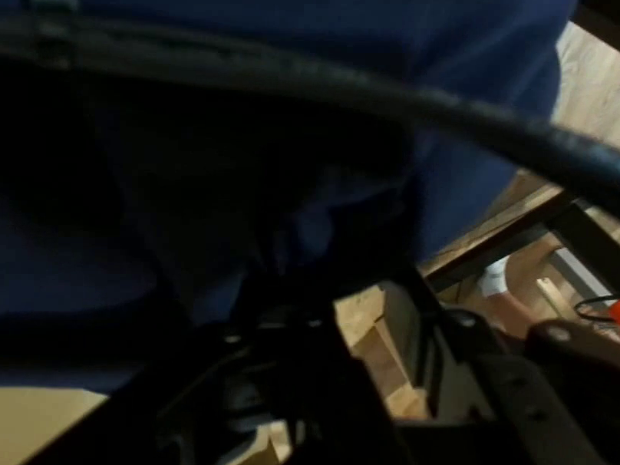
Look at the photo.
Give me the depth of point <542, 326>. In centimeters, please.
13 centimeters
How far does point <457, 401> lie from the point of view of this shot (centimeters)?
12 centimeters
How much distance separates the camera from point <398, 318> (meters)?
0.16 meters
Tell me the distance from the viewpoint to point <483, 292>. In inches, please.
69 inches
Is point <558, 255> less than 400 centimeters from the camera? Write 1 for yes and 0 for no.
1
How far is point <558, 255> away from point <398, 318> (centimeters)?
170 centimeters
